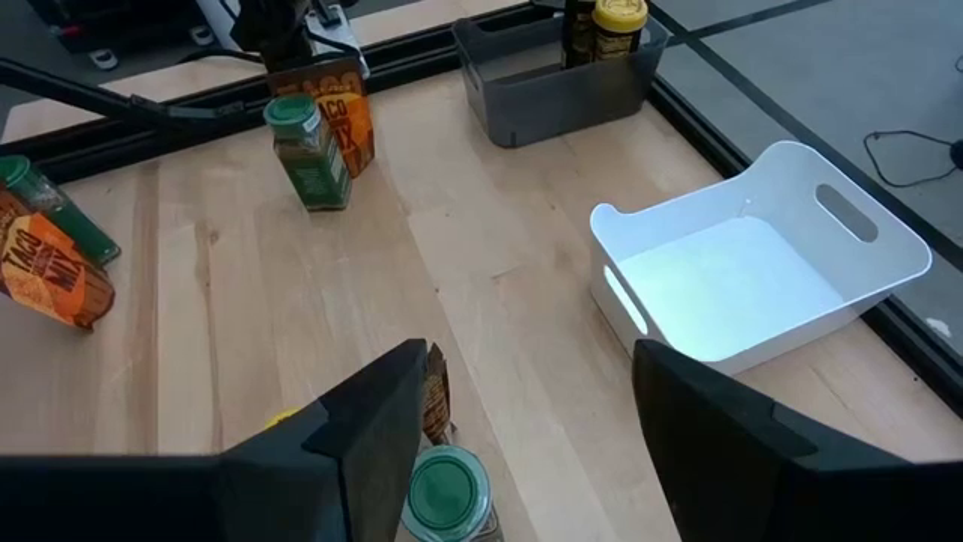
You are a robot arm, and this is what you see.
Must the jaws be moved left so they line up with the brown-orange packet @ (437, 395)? yep
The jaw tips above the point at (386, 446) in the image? yep
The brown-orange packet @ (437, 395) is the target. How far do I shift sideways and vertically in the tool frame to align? 37 mm left; 104 mm down
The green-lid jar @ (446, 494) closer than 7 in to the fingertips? yep
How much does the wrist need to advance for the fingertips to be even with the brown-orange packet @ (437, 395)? ~135 mm
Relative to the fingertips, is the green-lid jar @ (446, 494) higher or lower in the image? lower
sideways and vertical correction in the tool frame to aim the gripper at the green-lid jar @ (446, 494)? 29 mm left; 121 mm down
